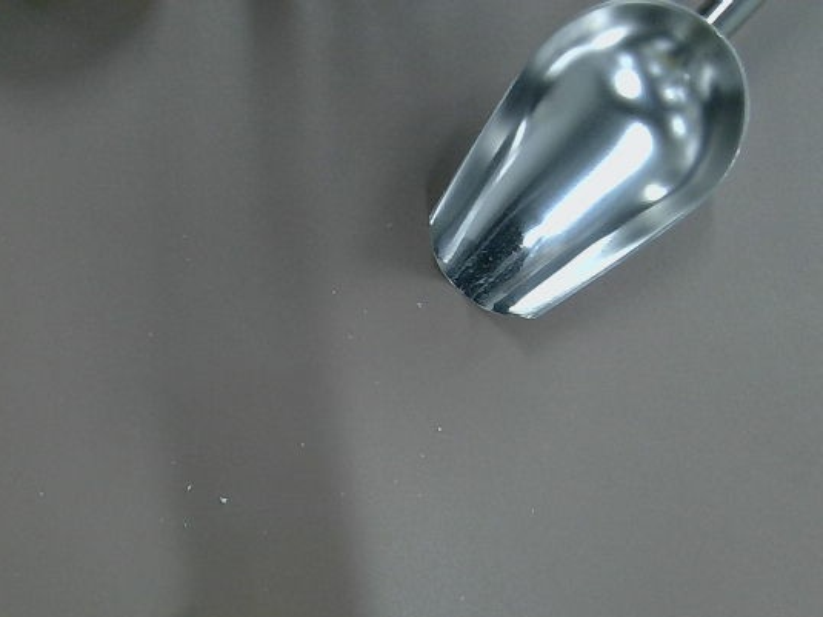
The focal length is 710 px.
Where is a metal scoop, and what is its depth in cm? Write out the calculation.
Position in the image: (594, 162)
Edges: (517, 78), (695, 208)
Size in pixels = √((695 − 517)² + (208 − 78)²) = 220 px
True size ≈ 9.6 cm
Depth = focal length × true size / size in pixels = 710 × 9.6 / 220 = 31.0 cm
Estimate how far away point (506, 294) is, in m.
0.338
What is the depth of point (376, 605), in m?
0.367
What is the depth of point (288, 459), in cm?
36.8
